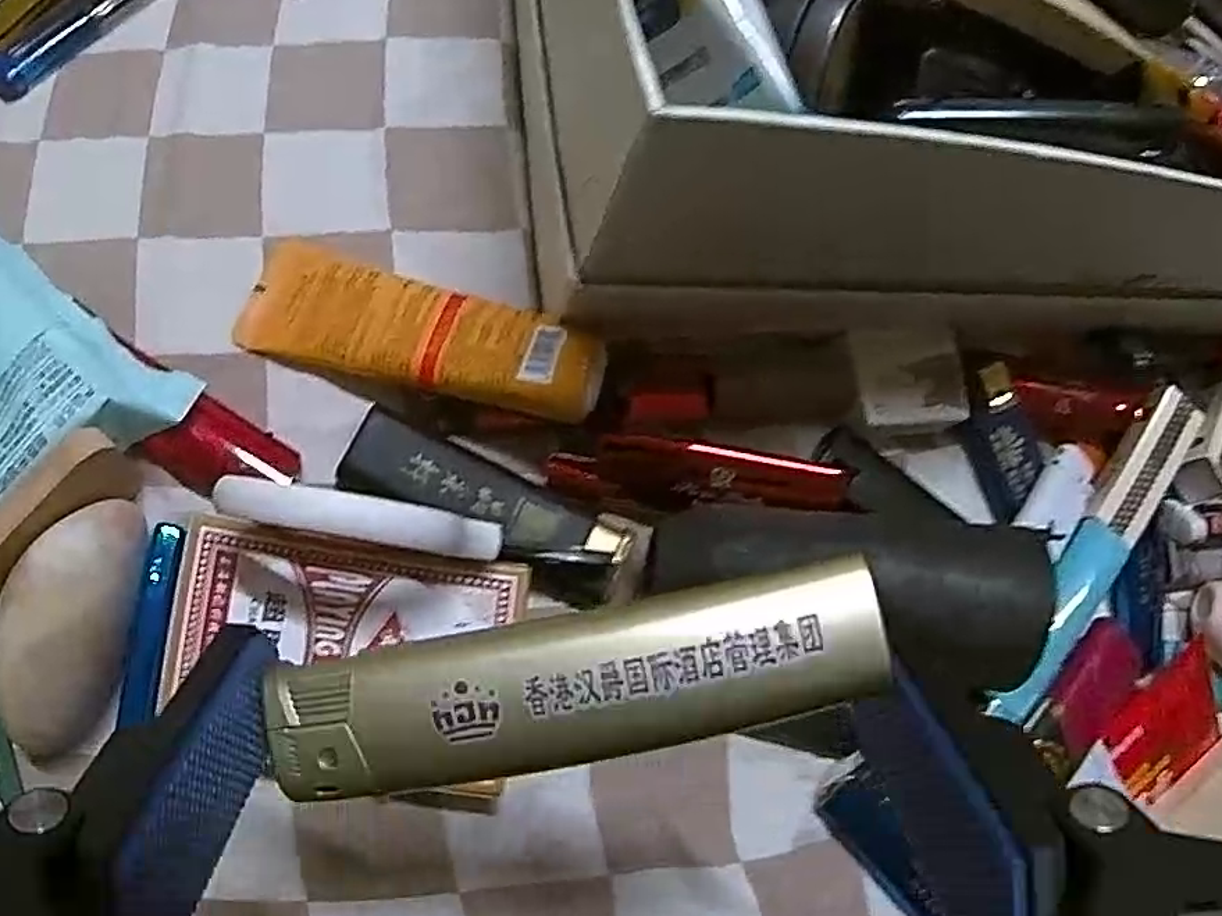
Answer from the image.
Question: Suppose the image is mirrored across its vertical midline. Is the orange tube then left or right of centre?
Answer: right

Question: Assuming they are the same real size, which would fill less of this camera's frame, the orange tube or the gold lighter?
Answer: the orange tube

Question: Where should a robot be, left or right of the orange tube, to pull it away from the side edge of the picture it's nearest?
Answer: right

